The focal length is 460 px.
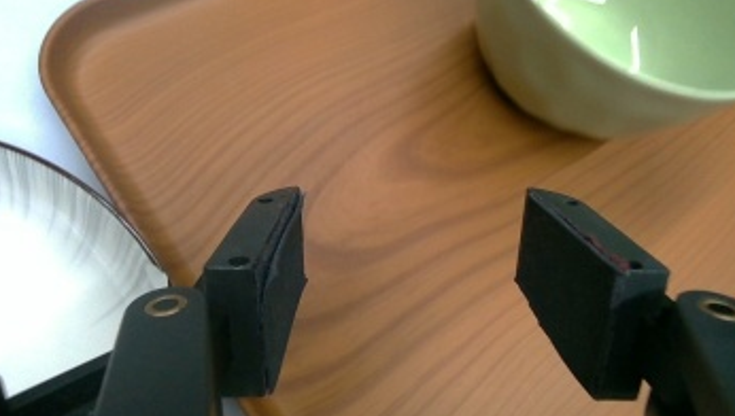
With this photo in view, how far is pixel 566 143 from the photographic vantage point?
0.21 m

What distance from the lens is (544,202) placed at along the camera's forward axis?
0.10 metres

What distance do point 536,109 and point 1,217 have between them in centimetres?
19.2

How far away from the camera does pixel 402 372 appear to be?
0.520 feet

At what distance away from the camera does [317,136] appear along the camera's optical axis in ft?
0.60

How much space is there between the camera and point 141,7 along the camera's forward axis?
0.18 meters

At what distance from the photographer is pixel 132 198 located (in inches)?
6.27

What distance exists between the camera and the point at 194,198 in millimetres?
165

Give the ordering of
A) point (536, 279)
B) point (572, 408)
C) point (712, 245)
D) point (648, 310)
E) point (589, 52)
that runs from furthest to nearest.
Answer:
1. point (712, 245)
2. point (572, 408)
3. point (589, 52)
4. point (536, 279)
5. point (648, 310)

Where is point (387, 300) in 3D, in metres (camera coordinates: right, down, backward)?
(0.007, 0.033, -0.166)

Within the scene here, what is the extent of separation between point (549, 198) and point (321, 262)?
9.1cm

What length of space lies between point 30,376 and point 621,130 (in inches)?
8.49

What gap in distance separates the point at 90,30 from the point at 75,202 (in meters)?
0.08

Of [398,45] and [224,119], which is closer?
[224,119]

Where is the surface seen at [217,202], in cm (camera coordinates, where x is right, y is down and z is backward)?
(-5.4, -0.2, -16.6)

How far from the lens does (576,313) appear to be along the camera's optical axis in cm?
8.3

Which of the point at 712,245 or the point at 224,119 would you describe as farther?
the point at 712,245

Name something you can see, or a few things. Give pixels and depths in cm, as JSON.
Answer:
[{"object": "tray", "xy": [364, 170], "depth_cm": 18.2}, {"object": "plate", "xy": [3, 255], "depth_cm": 14.2}, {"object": "bowl", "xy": [642, 37], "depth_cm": 21.7}]
